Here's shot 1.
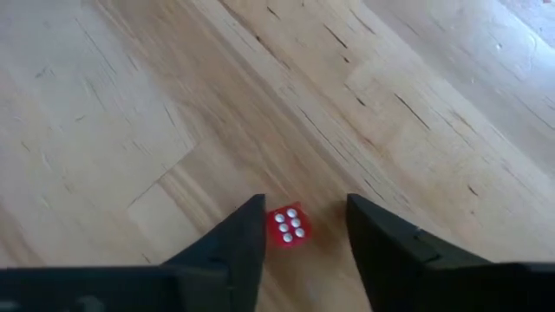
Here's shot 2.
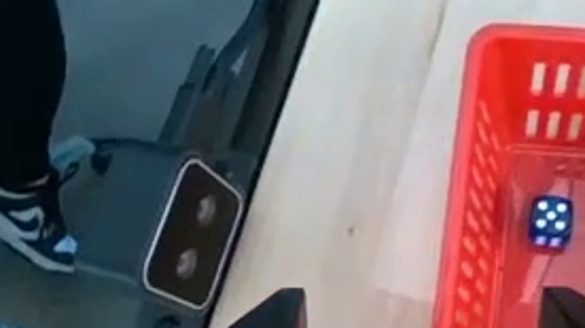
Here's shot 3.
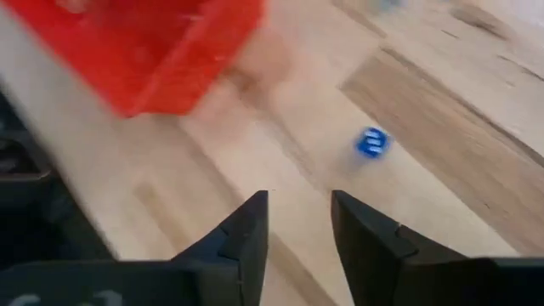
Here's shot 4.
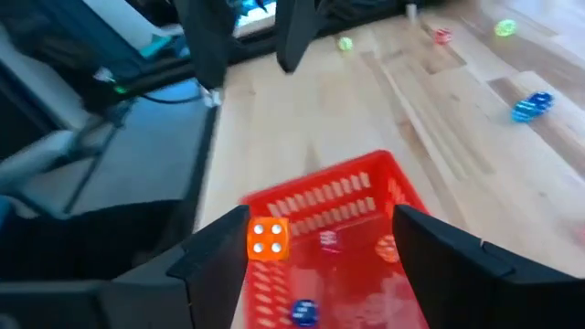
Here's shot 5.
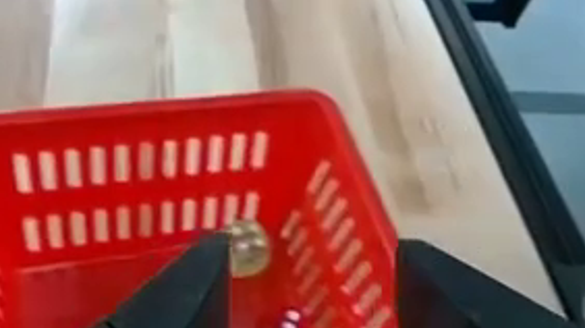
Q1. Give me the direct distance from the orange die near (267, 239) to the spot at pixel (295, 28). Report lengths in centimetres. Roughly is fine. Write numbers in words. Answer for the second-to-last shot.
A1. nine centimetres

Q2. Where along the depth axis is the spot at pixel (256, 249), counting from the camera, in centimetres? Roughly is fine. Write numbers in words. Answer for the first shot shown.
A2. eight centimetres

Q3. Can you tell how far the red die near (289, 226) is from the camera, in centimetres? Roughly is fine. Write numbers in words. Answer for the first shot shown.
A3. eleven centimetres

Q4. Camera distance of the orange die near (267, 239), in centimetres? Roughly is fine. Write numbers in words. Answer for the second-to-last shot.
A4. eleven centimetres

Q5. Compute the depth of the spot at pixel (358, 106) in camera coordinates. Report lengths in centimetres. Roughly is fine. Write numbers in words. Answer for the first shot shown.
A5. twelve centimetres

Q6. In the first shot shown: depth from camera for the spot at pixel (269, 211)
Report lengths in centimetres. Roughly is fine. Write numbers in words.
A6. eleven centimetres

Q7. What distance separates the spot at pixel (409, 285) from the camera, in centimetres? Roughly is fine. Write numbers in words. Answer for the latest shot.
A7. ten centimetres

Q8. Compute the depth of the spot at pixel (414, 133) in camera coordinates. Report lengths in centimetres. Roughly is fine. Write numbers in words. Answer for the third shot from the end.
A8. sixteen centimetres

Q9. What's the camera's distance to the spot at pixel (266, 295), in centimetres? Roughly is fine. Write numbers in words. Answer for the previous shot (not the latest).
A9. eighteen centimetres

